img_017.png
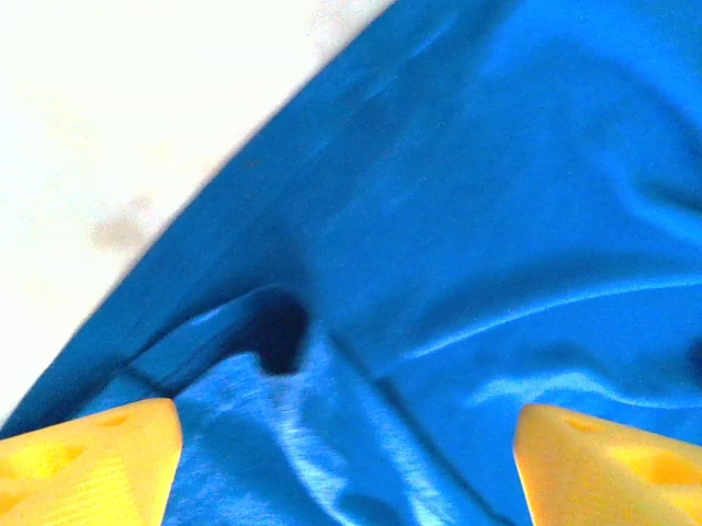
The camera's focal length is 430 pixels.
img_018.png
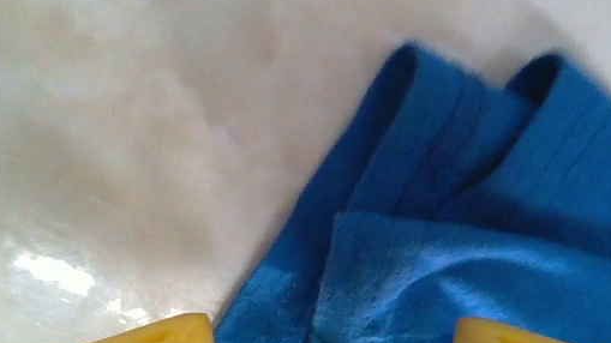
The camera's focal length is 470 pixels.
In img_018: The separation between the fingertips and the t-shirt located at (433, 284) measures 3.5 centimetres.
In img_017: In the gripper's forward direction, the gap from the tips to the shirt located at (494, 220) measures 9.6 centimetres.
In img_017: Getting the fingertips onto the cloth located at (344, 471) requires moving 0.1 centimetres left, 7.4 centimetres down and 4.7 centimetres forward.
